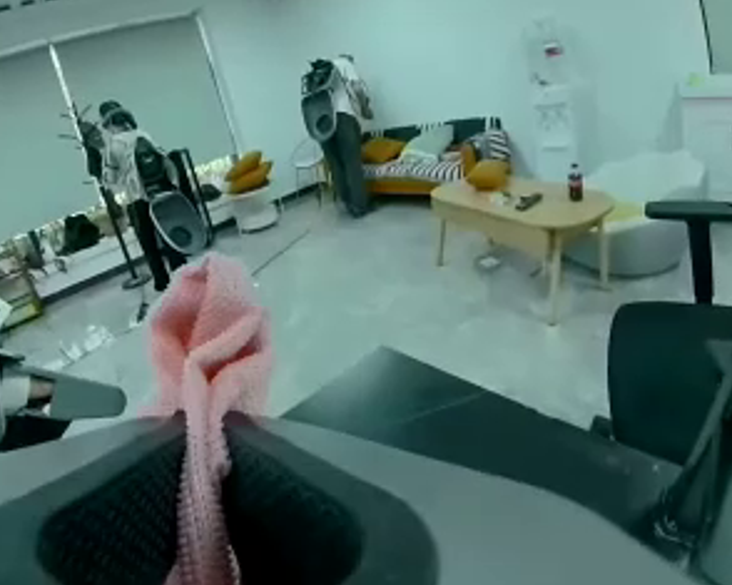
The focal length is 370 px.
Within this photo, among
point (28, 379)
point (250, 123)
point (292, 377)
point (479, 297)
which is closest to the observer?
point (28, 379)

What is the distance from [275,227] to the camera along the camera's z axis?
368.7 cm

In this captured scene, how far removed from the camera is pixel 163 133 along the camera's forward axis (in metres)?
3.328

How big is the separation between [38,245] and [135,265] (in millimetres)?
1043

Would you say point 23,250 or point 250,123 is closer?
point 23,250

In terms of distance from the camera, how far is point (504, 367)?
1606mm

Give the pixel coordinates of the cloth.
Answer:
(210, 334)

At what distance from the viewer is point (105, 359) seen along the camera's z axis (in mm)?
1936

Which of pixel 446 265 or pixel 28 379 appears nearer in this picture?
pixel 28 379

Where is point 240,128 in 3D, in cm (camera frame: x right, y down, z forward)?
(-135.1, -189.8, 390.0)

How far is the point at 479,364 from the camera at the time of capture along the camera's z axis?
1650mm

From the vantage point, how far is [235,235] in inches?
145.99

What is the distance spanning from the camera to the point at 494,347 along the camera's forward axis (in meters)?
1.725

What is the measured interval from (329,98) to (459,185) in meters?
1.588

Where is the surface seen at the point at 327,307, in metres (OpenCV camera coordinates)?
(-0.215, 0.088, 2.204)

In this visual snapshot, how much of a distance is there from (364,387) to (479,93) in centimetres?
335.7

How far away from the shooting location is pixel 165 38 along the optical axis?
3.038 meters

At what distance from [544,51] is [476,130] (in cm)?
93.3
